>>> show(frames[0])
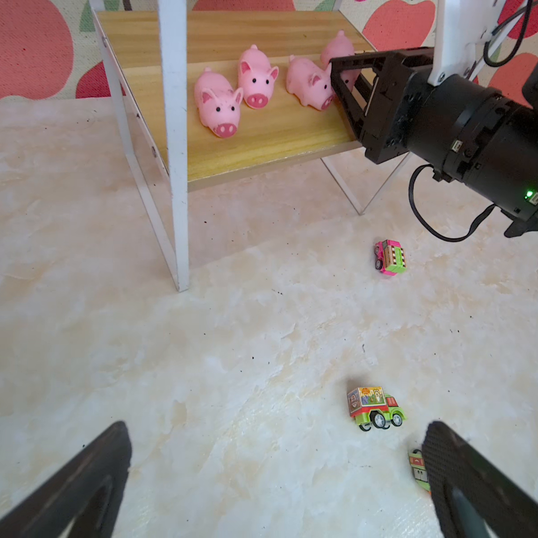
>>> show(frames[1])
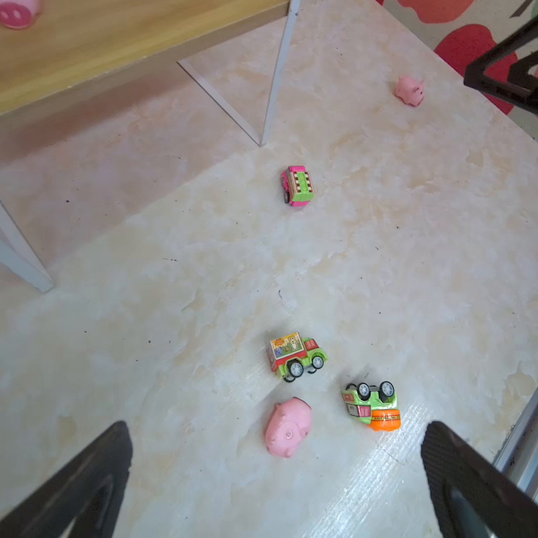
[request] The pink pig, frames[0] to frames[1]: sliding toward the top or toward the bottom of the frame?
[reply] Toward the bottom.
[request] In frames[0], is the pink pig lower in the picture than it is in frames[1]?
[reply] No.
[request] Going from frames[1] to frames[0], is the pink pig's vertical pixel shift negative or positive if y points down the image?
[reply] Negative.
